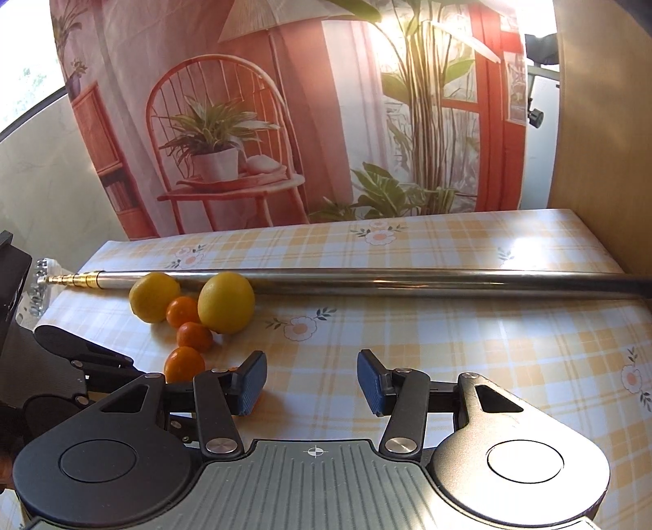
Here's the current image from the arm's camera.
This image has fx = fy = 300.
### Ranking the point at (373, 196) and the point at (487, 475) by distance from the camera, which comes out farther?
the point at (373, 196)

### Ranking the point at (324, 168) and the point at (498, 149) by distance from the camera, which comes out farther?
the point at (324, 168)

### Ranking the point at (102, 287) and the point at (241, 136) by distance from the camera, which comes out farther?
the point at (241, 136)

